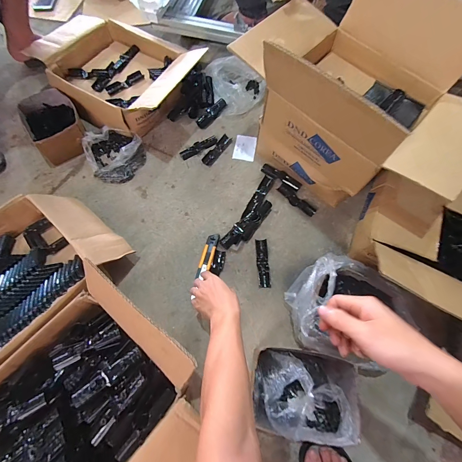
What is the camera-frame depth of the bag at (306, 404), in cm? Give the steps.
Opposite edges: (252, 396), (357, 396)
Actual size parallel to the image plane ≈ 21.9 cm
Size in pixels = 357 − 252 = 105 px
Focal length ≈ 270 px
Distance = focal length × actual size / size in pixels = 270 × 21.9 / 105 = 56.3 cm
